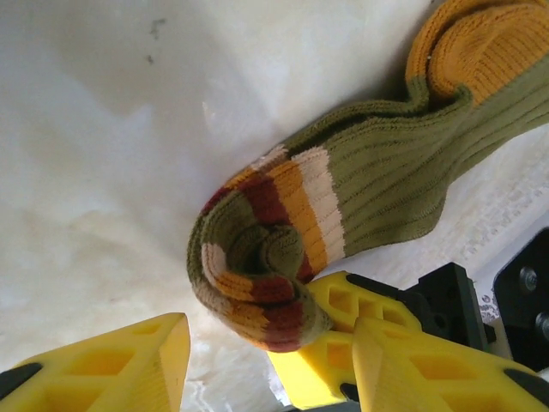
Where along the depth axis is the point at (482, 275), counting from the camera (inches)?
About 26.2 inches.
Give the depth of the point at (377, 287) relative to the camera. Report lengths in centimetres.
About 15.4 centimetres.
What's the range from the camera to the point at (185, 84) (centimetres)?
About 7.1 centimetres.
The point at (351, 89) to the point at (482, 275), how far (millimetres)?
About 711 millimetres.
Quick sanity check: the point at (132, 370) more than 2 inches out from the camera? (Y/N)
Y.
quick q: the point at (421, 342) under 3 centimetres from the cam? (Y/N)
N.
